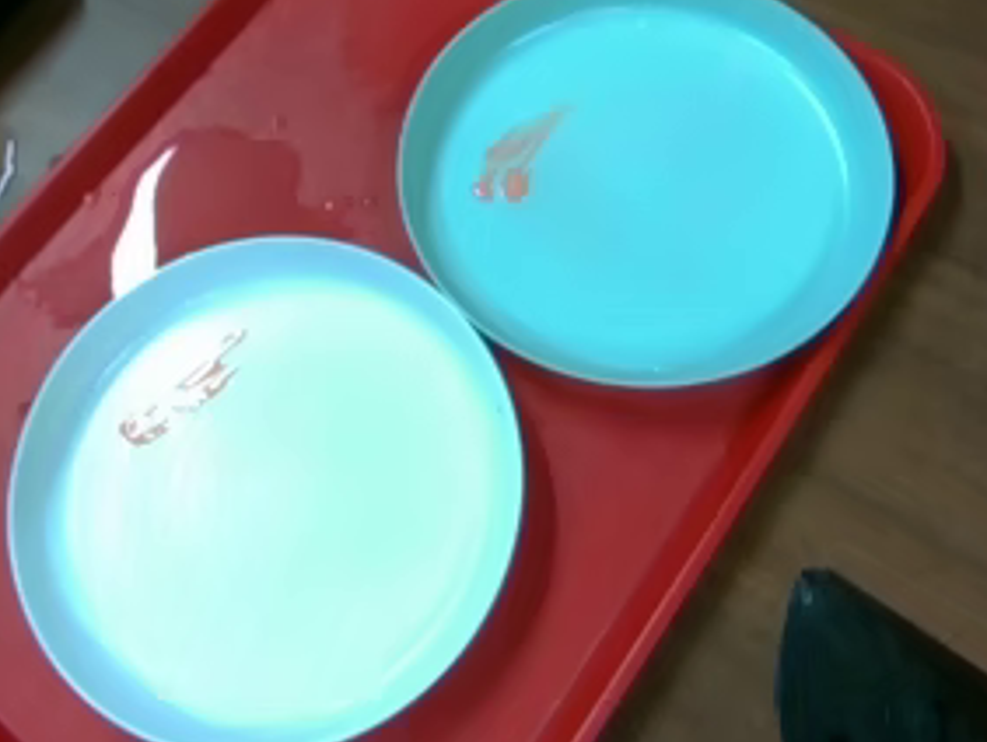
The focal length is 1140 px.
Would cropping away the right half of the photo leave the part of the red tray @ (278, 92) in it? yes
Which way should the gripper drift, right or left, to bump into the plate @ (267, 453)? left
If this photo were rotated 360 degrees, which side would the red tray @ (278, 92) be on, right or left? left
